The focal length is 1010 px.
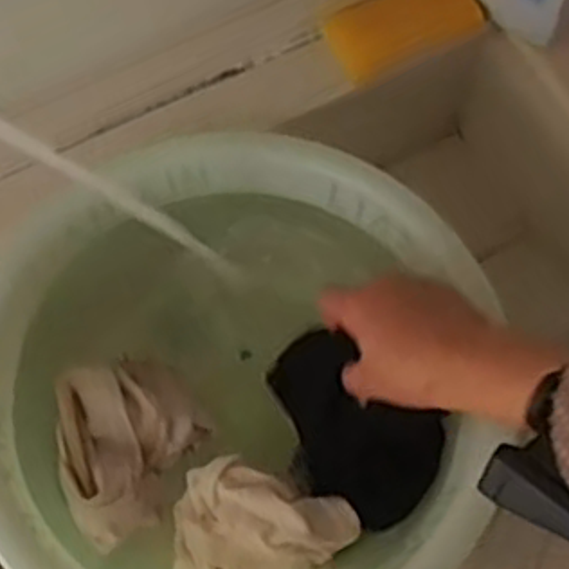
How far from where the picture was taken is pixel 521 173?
30.32 inches

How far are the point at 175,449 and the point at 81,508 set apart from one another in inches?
2.79

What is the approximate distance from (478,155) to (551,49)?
0.513ft

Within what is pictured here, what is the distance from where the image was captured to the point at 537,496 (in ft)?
1.656

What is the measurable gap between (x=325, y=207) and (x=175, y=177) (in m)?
0.103

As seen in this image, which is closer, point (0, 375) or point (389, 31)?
point (0, 375)

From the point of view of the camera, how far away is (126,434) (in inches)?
25.76

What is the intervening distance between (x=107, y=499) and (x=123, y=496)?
1.2 cm

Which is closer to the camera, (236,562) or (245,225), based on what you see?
(236,562)

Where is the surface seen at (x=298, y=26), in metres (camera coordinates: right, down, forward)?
(0.009, -0.179, 0.691)

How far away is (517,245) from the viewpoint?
830 millimetres

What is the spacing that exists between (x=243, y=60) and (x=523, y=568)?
374mm

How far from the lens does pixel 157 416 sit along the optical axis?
0.664m

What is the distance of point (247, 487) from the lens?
62.9cm

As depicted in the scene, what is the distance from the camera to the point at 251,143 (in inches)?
26.06

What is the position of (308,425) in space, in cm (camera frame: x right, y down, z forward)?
(1.5, 8.7, 63.4)

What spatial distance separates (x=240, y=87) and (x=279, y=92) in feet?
0.095

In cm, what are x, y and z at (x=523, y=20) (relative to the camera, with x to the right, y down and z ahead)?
(16.0, -17.7, 67.9)

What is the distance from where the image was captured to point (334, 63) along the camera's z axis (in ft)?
2.315

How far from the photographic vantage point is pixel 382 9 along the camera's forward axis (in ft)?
2.268

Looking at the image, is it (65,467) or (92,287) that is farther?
(92,287)
